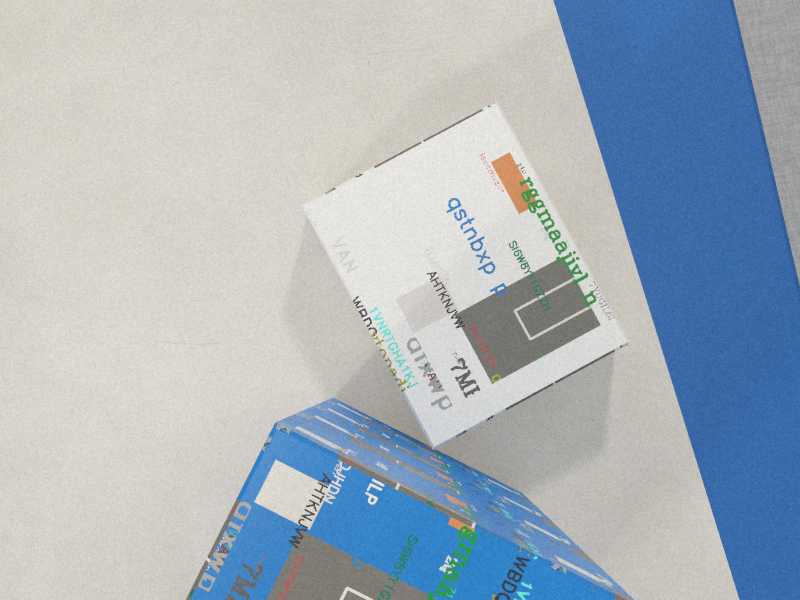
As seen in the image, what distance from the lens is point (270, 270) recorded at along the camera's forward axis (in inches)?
15.94

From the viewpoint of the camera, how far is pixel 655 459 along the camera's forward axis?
1.318 feet

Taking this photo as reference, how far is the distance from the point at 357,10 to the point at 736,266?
0.509 ft

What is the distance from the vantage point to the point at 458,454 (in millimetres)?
402

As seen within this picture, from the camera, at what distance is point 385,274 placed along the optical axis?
379 mm

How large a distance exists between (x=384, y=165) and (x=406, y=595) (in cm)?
20.0

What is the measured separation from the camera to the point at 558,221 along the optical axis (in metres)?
0.380

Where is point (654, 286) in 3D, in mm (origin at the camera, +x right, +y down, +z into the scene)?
(86, -5, 405)

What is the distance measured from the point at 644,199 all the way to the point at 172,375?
0.170 meters

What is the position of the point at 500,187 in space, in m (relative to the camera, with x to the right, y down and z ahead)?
(0.032, -0.036, 0.381)

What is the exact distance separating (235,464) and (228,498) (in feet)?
0.038

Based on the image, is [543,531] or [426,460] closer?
[543,531]

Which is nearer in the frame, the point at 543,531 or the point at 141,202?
the point at 543,531

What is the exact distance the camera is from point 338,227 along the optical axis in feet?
1.246

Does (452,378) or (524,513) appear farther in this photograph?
(452,378)

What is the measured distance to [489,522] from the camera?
0.222m

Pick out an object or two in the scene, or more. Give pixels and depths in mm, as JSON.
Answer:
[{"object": "box", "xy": [465, 275], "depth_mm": 379}]

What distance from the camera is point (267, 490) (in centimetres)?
20.5
